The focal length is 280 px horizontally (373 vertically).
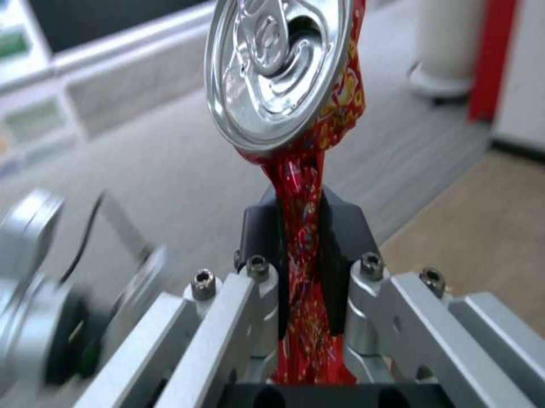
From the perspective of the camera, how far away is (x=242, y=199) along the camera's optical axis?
3.782ft

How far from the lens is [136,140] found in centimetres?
187.8

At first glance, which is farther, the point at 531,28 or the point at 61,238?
the point at 61,238

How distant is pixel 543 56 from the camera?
823 mm

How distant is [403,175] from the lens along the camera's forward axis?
103.4cm

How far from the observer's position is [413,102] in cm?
140.8

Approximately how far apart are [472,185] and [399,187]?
0.225 meters

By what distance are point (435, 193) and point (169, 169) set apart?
124.2 cm

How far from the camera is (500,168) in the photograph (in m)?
0.935

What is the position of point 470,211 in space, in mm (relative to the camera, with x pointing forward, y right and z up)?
(842, 617, -20)

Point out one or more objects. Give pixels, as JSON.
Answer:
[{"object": "crushed red can", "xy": [295, 114]}]

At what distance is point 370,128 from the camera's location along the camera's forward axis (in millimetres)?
1326

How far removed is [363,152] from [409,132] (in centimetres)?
23.0

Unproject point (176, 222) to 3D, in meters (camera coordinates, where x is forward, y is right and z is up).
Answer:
(1.137, -0.396, -0.062)

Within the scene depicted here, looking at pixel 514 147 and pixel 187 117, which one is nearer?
pixel 514 147

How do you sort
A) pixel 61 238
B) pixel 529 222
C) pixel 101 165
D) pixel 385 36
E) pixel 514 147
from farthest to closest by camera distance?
pixel 385 36
pixel 101 165
pixel 61 238
pixel 514 147
pixel 529 222

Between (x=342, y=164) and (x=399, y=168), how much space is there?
22.8 centimetres

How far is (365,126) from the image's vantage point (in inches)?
53.30
